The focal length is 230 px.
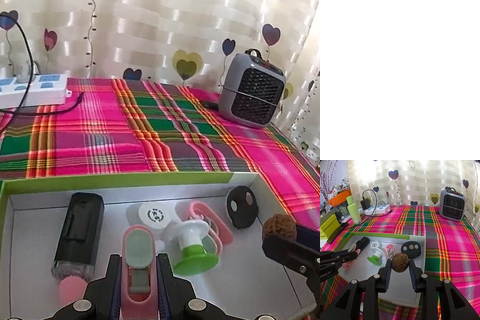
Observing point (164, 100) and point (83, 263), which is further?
point (164, 100)

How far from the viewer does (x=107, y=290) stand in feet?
0.256

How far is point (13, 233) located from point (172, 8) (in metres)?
0.493

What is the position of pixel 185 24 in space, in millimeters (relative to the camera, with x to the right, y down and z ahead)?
(64, -306, 444)

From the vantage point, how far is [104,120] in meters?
0.294

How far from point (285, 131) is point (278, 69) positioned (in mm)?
407

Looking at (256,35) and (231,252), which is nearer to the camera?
(231,252)

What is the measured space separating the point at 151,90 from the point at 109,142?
0.688 feet

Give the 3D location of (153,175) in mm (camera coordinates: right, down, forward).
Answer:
(-5, 12, 182)

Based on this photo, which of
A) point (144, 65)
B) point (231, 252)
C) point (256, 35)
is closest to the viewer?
point (231, 252)

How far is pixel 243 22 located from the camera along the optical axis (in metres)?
0.457

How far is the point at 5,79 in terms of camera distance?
0.304 meters

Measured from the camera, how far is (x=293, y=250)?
12.5 cm

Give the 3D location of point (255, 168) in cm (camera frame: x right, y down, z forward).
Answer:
(13.5, 0.7, 30.3)

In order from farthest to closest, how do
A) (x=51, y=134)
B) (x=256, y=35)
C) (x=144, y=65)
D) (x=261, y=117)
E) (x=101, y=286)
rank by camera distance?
(x=256, y=35)
(x=144, y=65)
(x=261, y=117)
(x=51, y=134)
(x=101, y=286)

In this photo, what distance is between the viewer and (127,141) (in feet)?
0.874

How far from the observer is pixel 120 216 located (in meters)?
0.180

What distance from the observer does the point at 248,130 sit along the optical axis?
40.7 centimetres

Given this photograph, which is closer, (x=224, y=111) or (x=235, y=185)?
(x=235, y=185)

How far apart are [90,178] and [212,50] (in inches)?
18.21

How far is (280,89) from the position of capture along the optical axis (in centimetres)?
36.9

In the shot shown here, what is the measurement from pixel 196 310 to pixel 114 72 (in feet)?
1.510

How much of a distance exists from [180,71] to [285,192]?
1.216 feet
